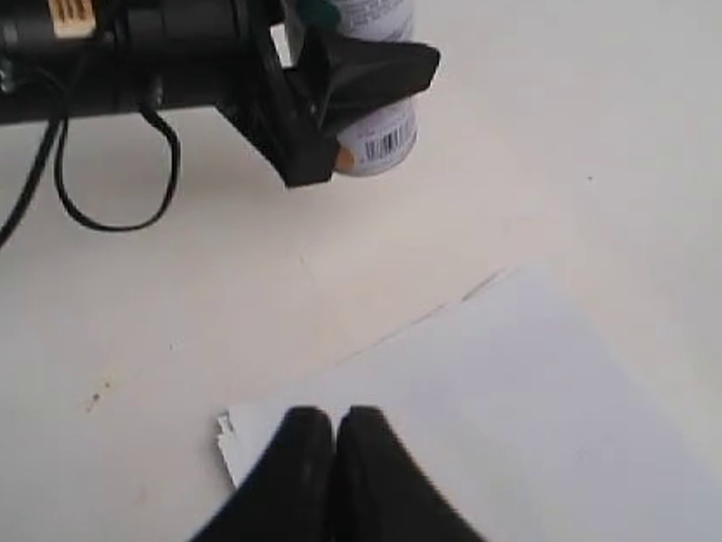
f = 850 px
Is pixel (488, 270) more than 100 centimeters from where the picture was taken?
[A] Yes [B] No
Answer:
B
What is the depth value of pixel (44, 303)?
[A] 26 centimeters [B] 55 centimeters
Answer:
B
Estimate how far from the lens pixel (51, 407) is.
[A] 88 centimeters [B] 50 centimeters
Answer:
B
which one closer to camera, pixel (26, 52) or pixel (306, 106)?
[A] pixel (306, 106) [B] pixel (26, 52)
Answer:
B
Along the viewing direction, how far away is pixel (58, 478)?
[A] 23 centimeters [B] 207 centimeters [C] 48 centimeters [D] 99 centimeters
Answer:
C
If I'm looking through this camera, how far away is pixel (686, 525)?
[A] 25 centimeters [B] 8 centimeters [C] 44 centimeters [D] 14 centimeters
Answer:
C
